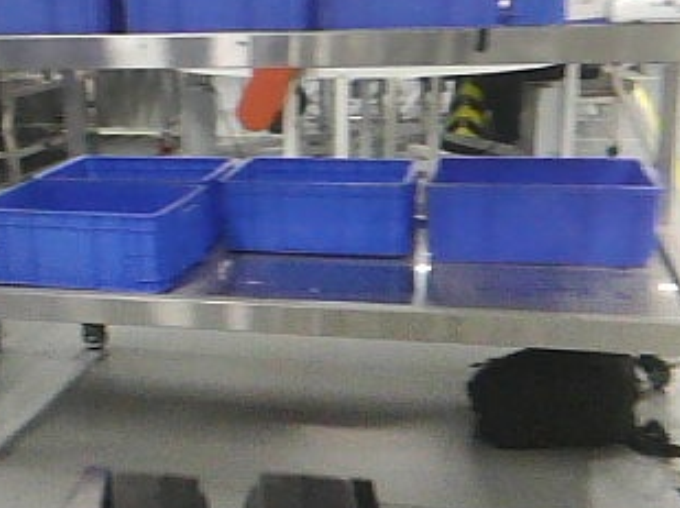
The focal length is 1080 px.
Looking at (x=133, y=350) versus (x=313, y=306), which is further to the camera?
(x=133, y=350)

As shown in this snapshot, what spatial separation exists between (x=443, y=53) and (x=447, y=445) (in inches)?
32.03

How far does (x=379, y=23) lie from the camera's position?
1996 millimetres

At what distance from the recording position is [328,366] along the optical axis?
265.4cm

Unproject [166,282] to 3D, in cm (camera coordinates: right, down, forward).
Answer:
(-33.1, 5.3, 207.6)

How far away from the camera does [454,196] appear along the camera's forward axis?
226.2 cm

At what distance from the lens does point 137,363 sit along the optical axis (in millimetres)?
2648

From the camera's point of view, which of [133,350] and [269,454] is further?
[133,350]

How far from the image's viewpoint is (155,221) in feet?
6.633

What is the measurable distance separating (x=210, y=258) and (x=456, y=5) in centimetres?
69.9

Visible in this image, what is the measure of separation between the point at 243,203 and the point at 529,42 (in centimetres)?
72.2

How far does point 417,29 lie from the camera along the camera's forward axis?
74.68 inches

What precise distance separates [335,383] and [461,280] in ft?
1.790

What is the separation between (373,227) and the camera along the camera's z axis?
89.79 inches

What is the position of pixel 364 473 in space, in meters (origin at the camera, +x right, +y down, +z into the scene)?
(0.048, 0.426, 2.120)

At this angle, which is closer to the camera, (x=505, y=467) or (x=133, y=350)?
(x=505, y=467)

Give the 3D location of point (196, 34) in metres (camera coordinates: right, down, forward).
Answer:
(-0.249, -0.384, 1.912)

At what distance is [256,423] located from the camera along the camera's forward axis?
233.4cm

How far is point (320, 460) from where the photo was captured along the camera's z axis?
7.133ft

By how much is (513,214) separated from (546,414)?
1.323ft

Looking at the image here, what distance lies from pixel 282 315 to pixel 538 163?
768 millimetres
